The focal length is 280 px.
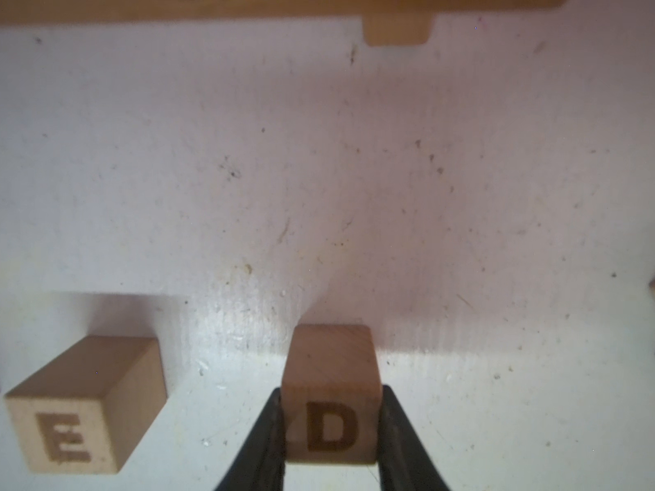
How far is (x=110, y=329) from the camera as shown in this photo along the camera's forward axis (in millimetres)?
113

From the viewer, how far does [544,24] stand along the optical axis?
0.08 m

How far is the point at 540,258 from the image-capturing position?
9.9cm

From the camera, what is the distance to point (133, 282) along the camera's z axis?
107 millimetres

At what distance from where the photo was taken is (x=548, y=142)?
0.291ft

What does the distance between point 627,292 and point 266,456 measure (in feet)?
0.45

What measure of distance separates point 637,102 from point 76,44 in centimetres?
17.6

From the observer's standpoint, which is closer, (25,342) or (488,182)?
(488,182)

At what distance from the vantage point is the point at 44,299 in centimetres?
11.0

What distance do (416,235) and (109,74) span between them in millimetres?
111

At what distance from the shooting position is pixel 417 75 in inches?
3.35

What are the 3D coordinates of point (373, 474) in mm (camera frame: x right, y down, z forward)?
(22, 102, 130)

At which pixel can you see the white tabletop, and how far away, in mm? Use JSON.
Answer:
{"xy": [380, 170], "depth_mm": 93}

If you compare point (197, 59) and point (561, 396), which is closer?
point (197, 59)

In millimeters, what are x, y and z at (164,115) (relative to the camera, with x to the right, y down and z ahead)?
(-52, -39, 91)

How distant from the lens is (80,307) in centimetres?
11.1

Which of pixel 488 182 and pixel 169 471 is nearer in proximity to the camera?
pixel 488 182

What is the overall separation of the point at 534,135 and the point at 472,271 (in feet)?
0.15
